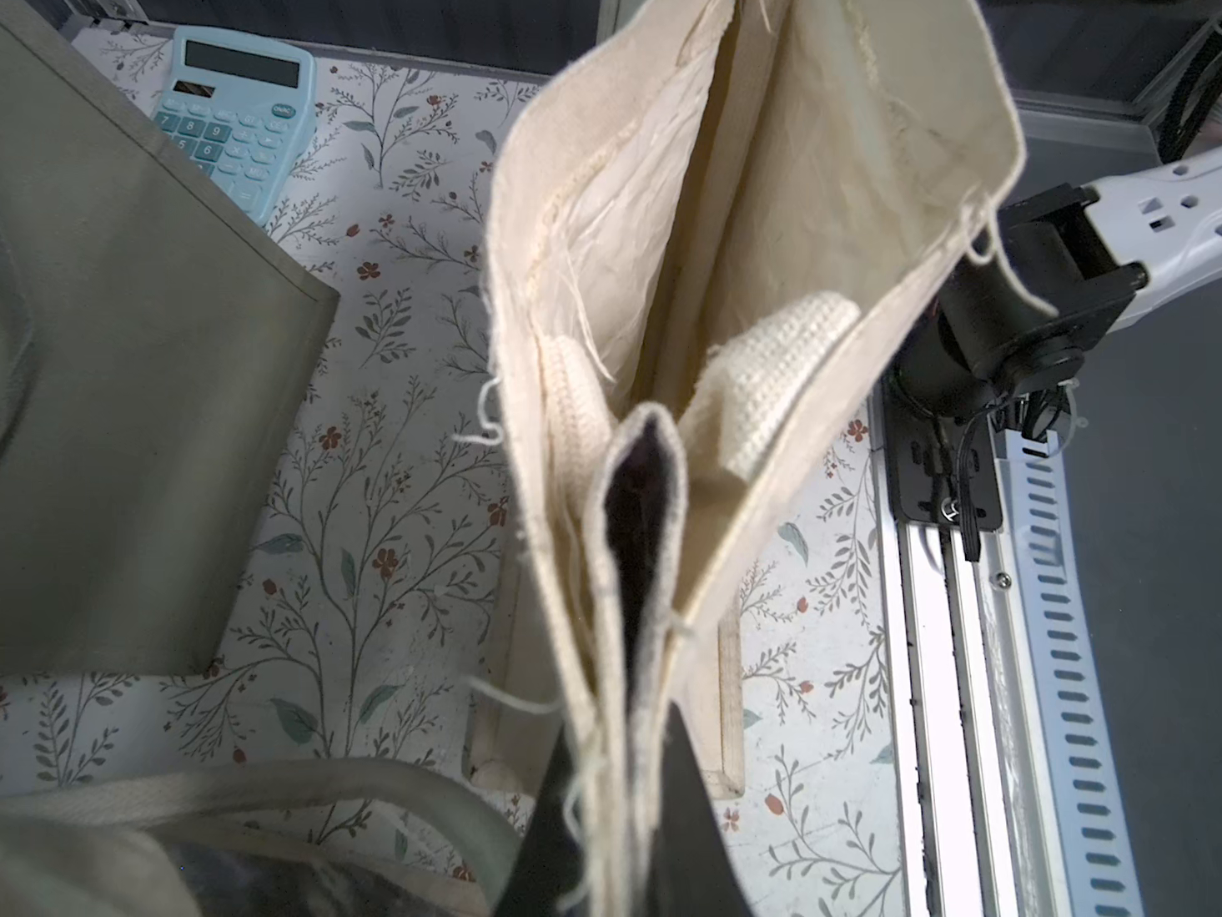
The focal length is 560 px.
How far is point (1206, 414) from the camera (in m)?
0.42
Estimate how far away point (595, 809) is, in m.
0.06
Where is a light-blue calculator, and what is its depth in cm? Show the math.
Location: (238, 98)
Edge pixels: (157, 106), (308, 142)
Apparent size = √((308 - 157)² + (142 - 106)²) = 155 px
Real size ≈ 12.3 cm
Distance = focal length × real size / apparent size = 560 × 12.3 / 155 = 44.4 cm
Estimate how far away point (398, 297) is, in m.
0.42
